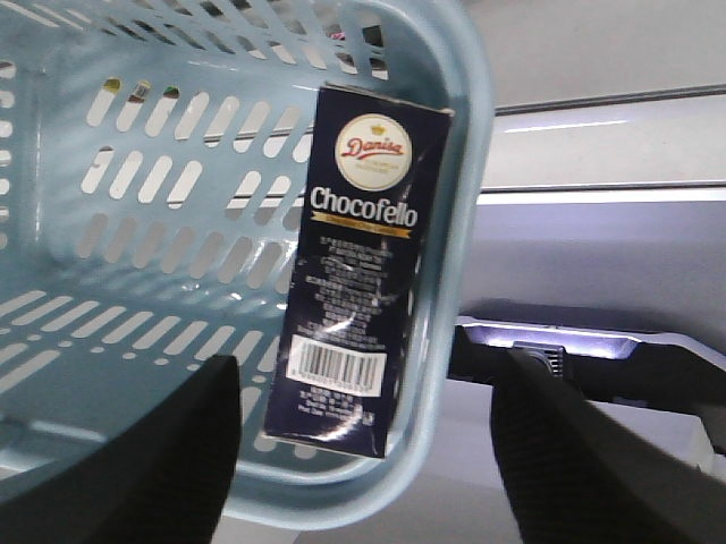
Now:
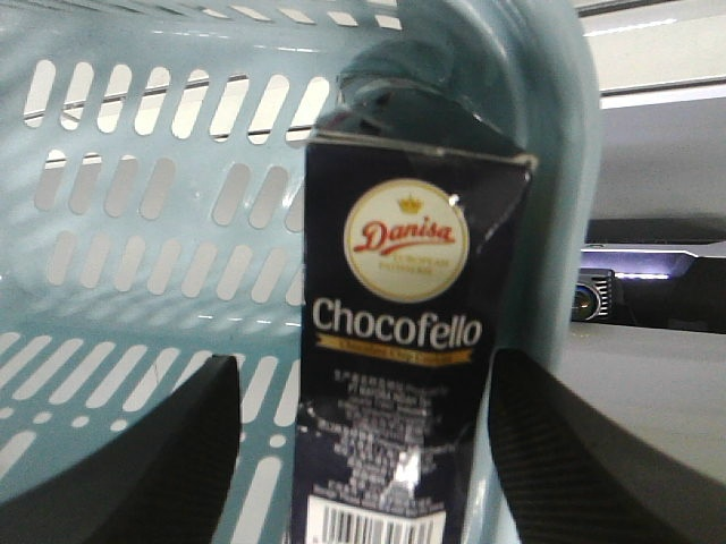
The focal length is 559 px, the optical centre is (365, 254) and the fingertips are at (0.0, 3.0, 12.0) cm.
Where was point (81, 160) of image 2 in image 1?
[126, 156]
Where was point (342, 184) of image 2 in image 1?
[337, 114]
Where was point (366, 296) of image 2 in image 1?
[346, 186]
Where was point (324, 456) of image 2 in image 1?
[308, 302]
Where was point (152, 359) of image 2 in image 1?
[157, 321]
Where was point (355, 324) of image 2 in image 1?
[337, 204]
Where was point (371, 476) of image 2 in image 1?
[338, 316]
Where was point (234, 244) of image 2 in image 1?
[239, 235]
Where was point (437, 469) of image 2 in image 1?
[382, 314]
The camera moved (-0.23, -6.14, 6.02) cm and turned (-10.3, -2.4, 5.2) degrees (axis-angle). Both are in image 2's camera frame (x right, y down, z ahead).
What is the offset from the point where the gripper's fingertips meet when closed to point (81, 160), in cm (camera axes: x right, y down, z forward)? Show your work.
In image 1: (126, 156)
Lens distortion: small
With the camera's turn undone = (126, 156) rotated by (10.3, 2.4, -5.2) degrees = (130, 73)
Shift in y = 73 - 160 = -87 px
Pixels from centre = 73 - 254 = -181 px
Depth = (focal length * move down - pixels from centre * move ahead) / shift = (559 * (-6.14) - (-181) * 6.02) / (-87) = (-3432.26 - (-1089.62)) / (-87) = -2342.64 / (-87) = 26.9 cm
Right of the camera = (x - centre x) * depth / focal length = (81 - 365) * 26.9 / 559 = -13.7 cm
Down from the camera = (y - centre y) * depth / focal length = (160 - 254) * 26.9 / 559 = -4.5 cm
Offset = (right, down, depth) - fingertips = (-13.7, -4.5, 26.9) - (0.0, 3.0, 12.0) = (-13.7, -7.5, 14.9) cm
Would the fingertips close on that exact spot? no
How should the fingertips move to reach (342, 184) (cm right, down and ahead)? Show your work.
In image 1: (337, 114)
Lens distortion: small
With the camera's turn undone = (337, 114) rotated by (10.3, 2.4, -5.2) degrees = (341, 4)
Shift in y = 4 - 184 = -180 px
Pixels from centre = 4 - 254 = -250 px
Depth = (focal length * move down - pixels from centre * move ahead) / shift = (559 * (-6.14) - (-250) * 6.02) / (-180) = (-3432.26 - (-1505)) / (-180) = -1927.26 / (-180) = 10.7 cm
Right of the camera = (x - centre x) * depth / focal length = (342 - 365) * 10.7 / 559 = -0.4 cm
Down from the camera = (y - centre y) * depth / focal length = (184 - 254) * 10.7 / 559 = -1.3 cm
Offset = (right, down, depth) - fingertips = (-0.4, -1.3, 10.7) - (0.0, 3.0, 12.0) = (-0.4, -4.3, -1.3) cm
Would the fingertips close on that exact spot? no
